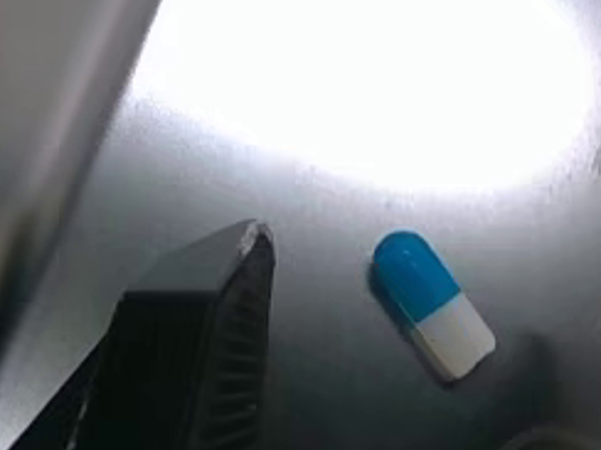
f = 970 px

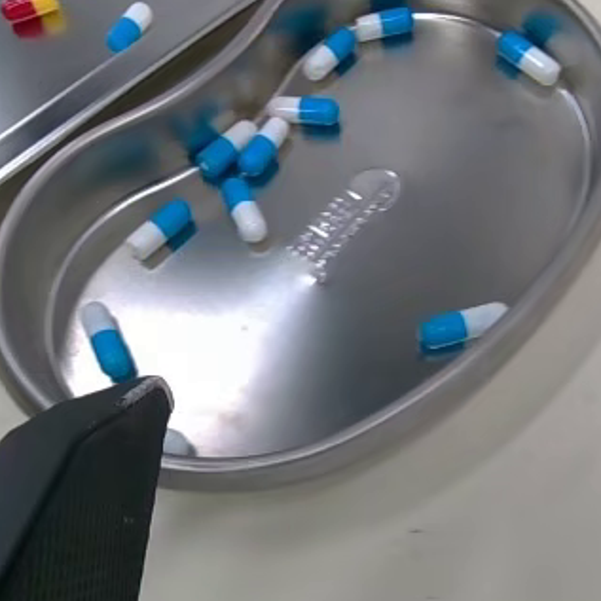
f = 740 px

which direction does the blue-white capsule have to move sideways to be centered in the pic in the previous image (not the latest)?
Left.
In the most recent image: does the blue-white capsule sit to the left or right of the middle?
Right.
